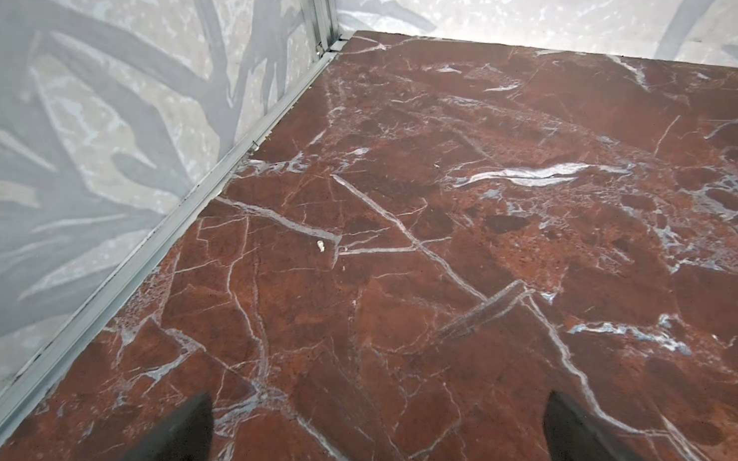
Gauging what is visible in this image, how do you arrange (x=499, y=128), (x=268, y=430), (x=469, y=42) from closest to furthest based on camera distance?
(x=268, y=430) → (x=499, y=128) → (x=469, y=42)

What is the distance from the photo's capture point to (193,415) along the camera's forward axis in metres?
0.088

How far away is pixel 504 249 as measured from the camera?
0.206 m

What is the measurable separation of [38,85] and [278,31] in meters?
0.243

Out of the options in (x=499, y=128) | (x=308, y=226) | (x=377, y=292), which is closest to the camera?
(x=377, y=292)

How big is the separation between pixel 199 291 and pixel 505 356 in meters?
0.178

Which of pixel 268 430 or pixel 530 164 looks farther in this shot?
pixel 530 164

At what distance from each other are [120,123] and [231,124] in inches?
4.41

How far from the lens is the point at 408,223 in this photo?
225mm

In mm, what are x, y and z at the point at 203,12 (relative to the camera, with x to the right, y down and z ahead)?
(-149, -184, 302)

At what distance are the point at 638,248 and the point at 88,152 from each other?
374 mm

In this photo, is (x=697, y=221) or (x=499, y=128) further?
(x=499, y=128)

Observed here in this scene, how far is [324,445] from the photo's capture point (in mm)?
155

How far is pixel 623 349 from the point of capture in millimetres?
166

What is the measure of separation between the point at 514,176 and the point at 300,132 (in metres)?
0.179

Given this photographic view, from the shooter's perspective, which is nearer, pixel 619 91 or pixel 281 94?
pixel 619 91

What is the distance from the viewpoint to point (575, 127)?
0.266 m

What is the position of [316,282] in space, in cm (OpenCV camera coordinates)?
(-3.2, 2.9, 20.5)

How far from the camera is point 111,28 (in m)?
0.241

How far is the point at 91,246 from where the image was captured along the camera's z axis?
0.868 ft

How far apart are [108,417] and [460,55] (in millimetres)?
388

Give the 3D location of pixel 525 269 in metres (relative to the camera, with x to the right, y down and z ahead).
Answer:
(0.093, 0.021, 0.197)

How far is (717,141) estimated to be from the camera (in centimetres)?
24.2
